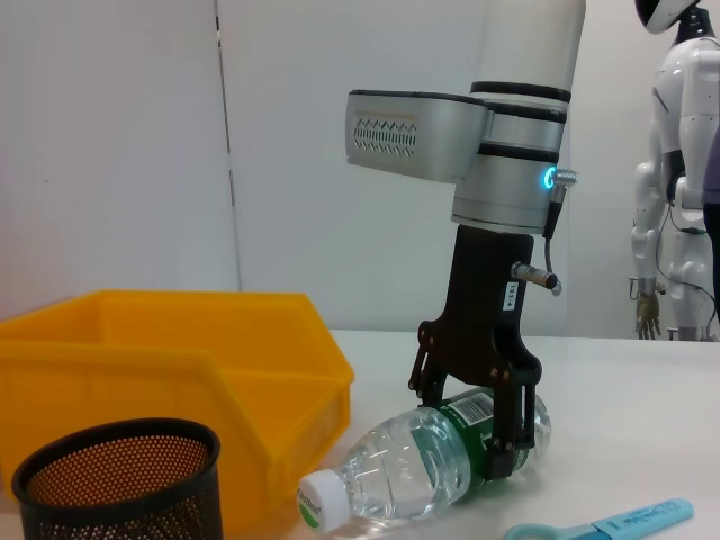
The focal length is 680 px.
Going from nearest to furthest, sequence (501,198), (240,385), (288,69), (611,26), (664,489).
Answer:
1. (501,198)
2. (664,489)
3. (240,385)
4. (288,69)
5. (611,26)

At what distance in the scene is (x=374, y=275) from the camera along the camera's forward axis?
32.97 inches

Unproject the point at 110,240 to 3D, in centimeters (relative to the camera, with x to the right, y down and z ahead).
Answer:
(-21.4, -2.9, 61.2)

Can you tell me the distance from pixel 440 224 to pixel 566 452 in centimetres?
36.2

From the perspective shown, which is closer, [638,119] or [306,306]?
[306,306]

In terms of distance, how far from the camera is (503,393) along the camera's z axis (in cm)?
39.7

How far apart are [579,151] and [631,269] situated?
42.1 centimetres

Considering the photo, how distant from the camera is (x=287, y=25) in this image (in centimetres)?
79.3

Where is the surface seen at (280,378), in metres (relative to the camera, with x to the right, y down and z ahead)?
(-0.053, 0.078, 0.505)

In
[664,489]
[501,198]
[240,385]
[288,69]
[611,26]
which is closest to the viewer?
[501,198]

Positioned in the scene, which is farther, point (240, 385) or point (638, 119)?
point (638, 119)

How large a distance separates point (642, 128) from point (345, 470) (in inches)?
80.50

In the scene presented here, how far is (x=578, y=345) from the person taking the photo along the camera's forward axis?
0.737m

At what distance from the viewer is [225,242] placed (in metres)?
0.831

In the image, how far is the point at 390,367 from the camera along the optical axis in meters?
0.705

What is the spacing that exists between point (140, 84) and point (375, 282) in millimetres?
351

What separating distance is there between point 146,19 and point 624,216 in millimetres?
1887

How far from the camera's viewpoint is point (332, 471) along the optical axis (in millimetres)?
387

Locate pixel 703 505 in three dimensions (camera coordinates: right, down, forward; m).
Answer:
(0.215, 0.143, 0.422)

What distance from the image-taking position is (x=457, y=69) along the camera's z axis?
30.12 inches

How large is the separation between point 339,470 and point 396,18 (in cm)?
54.8

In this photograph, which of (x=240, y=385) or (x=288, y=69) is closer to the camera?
(x=240, y=385)

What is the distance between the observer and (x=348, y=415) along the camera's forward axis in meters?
0.506
